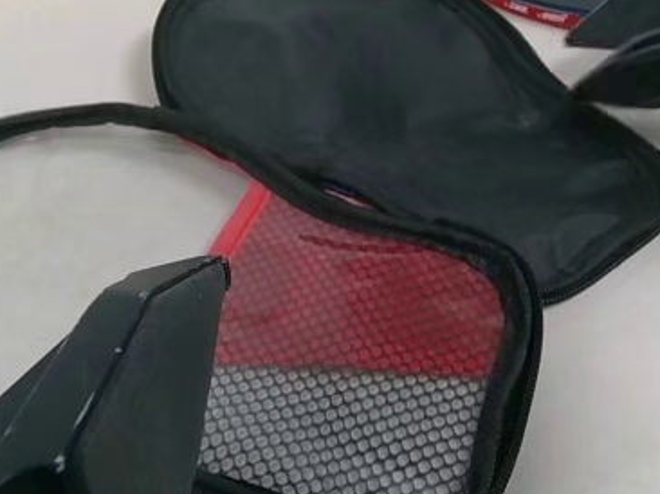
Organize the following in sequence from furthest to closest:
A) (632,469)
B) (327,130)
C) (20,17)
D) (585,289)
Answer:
(20,17), (327,130), (585,289), (632,469)

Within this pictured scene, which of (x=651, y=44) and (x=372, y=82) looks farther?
(x=372, y=82)

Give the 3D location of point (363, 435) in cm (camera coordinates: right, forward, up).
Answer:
(1.0, 20.6, -5.4)

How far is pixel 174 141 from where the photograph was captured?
314 mm

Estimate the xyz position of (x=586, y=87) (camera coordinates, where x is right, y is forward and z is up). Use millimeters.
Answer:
(103, 276, 64)

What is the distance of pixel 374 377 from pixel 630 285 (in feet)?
0.31

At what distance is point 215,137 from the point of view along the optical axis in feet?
0.97

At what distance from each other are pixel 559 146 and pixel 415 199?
0.224ft

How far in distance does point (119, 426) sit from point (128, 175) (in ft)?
0.81

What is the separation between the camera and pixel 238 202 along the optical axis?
27.5 centimetres

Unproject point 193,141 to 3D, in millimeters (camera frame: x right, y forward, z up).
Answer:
(-56, 304, 44)

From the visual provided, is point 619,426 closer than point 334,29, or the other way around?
point 619,426

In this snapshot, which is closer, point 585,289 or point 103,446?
point 103,446

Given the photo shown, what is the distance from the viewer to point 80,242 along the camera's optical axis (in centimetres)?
27.5

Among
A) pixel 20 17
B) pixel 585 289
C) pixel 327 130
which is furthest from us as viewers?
pixel 20 17

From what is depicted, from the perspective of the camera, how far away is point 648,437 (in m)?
0.20

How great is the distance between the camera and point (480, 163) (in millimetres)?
285

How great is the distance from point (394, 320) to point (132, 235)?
0.353 ft

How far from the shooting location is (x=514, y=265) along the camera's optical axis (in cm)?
23.2

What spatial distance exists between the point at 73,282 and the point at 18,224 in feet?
0.14

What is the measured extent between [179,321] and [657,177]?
0.23 metres

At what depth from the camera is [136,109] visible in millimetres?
315

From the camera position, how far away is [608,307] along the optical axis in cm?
23.3
